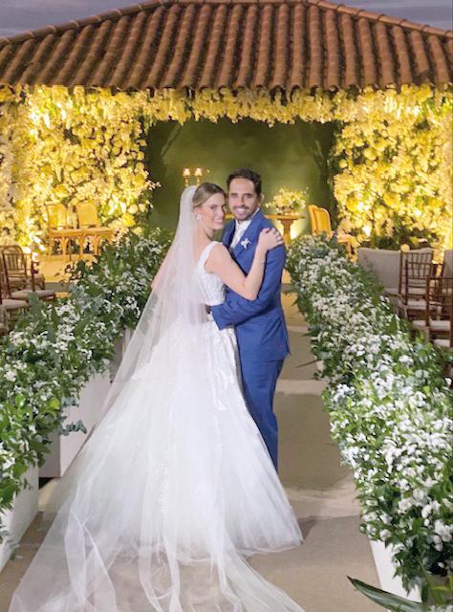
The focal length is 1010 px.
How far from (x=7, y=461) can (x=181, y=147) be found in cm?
1491

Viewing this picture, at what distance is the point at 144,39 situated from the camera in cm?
1384

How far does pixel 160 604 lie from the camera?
3.73 metres

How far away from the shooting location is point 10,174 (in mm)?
12734

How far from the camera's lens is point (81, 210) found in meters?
16.0

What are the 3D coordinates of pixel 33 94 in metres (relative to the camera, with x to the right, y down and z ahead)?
(-2.45, -2.69, 12.83)

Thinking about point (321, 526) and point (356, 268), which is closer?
point (321, 526)

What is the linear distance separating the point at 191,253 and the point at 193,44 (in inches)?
373

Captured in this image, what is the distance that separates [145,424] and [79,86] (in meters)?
8.72

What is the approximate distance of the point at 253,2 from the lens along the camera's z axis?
49.8ft

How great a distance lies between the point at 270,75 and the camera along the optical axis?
12695mm

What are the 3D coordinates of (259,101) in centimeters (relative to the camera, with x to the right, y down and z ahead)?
(42, -258, 1274)

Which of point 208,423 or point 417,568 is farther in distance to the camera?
point 208,423

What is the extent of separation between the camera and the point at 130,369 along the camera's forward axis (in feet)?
16.3

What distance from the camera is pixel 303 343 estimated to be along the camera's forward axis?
394 inches

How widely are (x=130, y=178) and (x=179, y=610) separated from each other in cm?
1326

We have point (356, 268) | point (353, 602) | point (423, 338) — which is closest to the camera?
point (353, 602)

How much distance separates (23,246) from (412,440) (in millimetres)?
10409

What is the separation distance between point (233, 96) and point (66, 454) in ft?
26.8

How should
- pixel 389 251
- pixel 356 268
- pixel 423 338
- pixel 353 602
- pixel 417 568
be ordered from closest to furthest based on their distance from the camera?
pixel 417 568
pixel 353 602
pixel 423 338
pixel 356 268
pixel 389 251

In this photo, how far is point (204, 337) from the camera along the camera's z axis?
15.8 ft

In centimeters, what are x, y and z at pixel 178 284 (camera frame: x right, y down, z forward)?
(-23, -10, 482)

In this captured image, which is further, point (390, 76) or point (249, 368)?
point (390, 76)
